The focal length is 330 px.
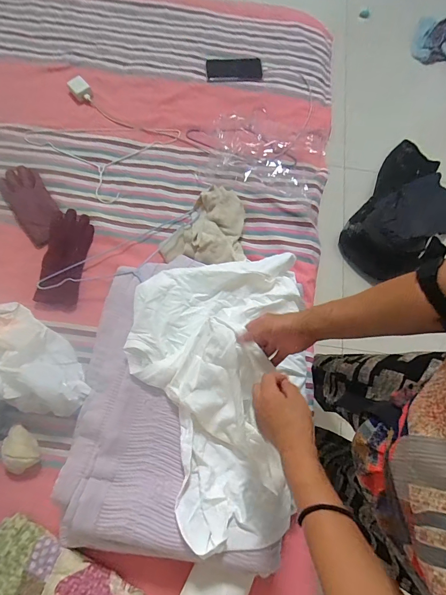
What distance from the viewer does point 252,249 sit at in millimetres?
803

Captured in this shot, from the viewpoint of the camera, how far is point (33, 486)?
25.01 inches

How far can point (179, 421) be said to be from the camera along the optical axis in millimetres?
590

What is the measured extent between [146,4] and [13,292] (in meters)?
1.086

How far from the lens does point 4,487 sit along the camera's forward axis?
63.1 centimetres

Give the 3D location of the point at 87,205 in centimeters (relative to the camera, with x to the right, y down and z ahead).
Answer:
(-34.2, -23.3, 82.9)

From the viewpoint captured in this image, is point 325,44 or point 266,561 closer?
point 266,561

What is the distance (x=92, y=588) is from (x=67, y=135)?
1.029 meters

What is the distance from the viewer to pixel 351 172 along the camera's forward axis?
4.919ft

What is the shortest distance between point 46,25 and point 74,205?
0.704m

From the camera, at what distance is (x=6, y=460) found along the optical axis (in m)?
0.607

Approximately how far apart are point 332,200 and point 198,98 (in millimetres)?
748

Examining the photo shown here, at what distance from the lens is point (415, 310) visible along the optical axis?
1.220ft

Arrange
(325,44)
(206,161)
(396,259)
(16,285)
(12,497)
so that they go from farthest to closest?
(396,259)
(325,44)
(206,161)
(16,285)
(12,497)

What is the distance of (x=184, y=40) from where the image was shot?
106.2 centimetres

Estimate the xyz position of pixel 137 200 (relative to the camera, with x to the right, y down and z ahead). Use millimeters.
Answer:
(-220, -249, 842)

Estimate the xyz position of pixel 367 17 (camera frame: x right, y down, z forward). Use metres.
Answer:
(0.875, -1.700, 1.996)

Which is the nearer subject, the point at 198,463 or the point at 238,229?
the point at 198,463

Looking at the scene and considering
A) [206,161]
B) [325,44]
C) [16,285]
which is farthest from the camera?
[325,44]

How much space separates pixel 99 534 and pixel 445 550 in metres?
0.514

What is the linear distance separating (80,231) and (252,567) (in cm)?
75.6

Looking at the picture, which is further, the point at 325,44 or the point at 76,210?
the point at 325,44

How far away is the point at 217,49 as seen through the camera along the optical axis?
3.461 ft
